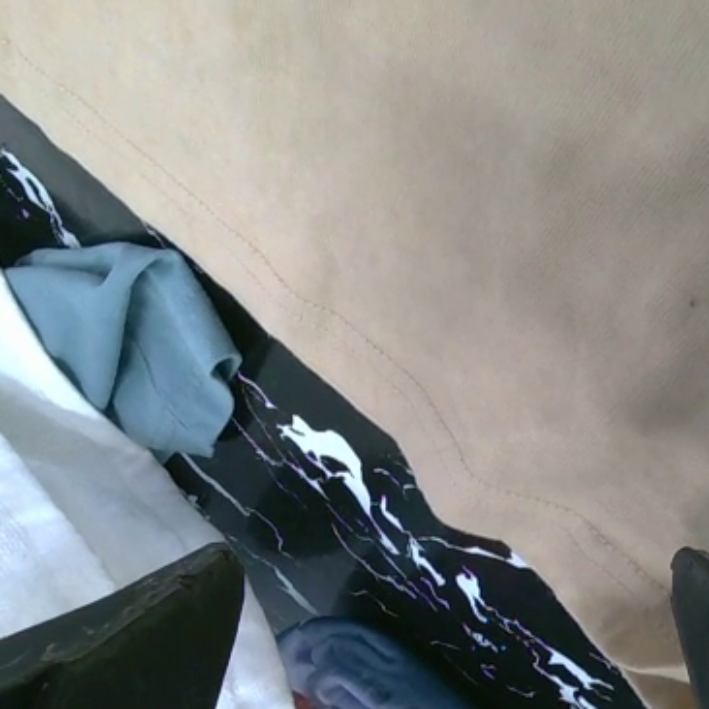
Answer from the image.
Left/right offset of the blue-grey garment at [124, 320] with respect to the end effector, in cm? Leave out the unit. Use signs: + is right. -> -11.4
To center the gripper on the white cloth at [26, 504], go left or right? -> left
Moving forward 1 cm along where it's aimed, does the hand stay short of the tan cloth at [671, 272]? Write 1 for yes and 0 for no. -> 1
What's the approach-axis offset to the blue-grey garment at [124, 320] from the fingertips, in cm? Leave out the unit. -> 11.9
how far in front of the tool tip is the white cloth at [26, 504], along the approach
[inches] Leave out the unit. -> 3.0
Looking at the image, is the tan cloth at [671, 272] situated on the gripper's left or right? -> right
